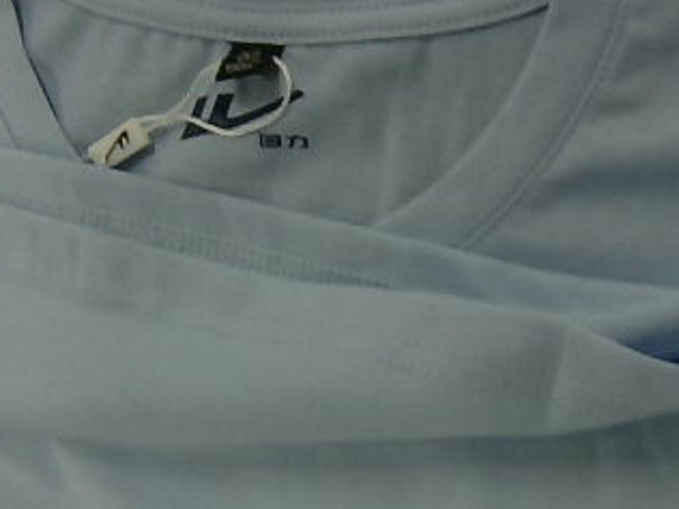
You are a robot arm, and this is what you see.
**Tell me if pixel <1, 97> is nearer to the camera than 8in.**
No

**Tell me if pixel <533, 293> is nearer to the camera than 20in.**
Yes

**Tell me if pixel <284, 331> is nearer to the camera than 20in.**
Yes

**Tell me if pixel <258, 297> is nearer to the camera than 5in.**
No

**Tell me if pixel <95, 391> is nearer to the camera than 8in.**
No

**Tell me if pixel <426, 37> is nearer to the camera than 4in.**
No

